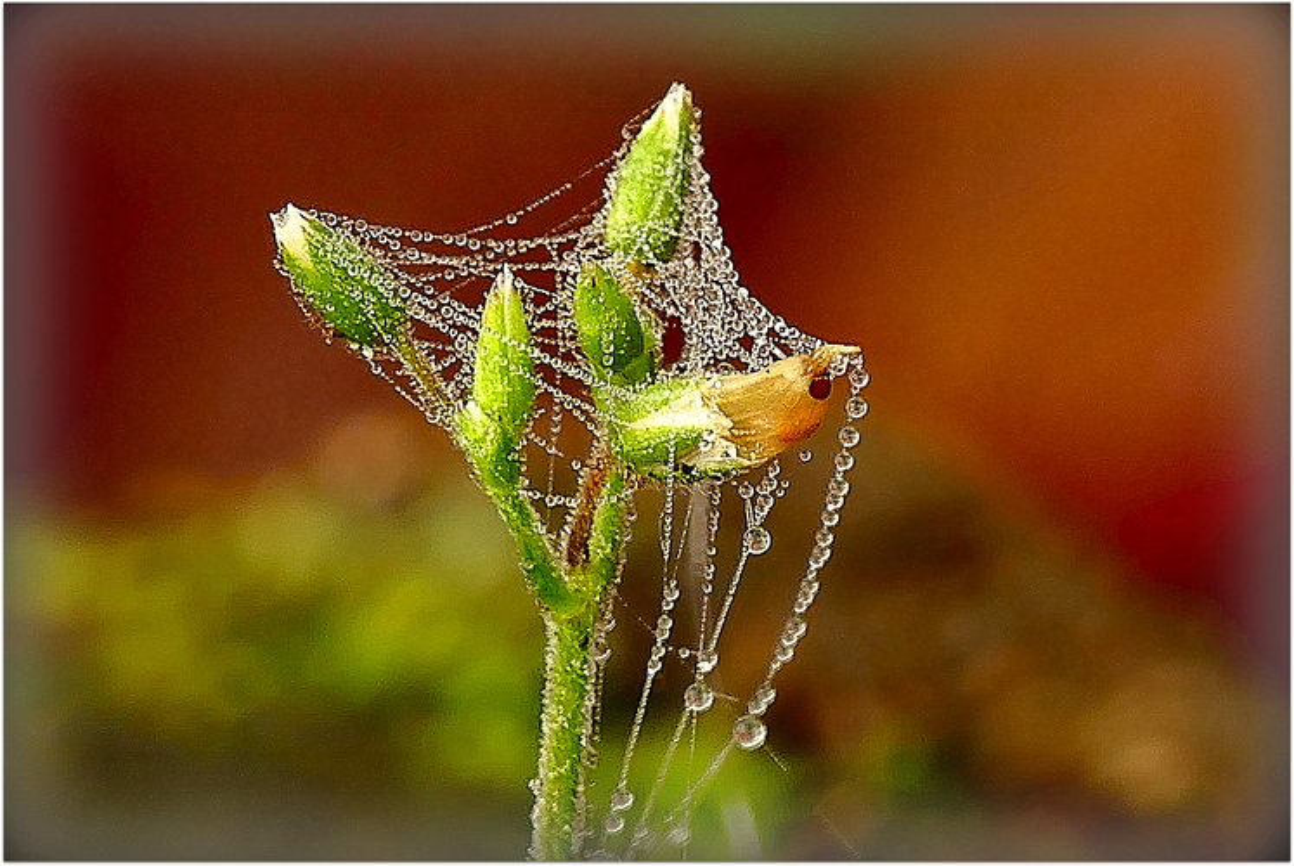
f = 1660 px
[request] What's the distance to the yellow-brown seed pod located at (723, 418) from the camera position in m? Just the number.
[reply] 0.054
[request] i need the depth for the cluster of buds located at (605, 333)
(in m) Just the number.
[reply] 0.057
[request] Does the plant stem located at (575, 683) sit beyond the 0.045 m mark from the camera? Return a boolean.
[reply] true
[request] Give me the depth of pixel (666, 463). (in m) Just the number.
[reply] 0.055
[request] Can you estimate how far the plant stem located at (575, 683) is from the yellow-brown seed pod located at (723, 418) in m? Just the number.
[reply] 0.010
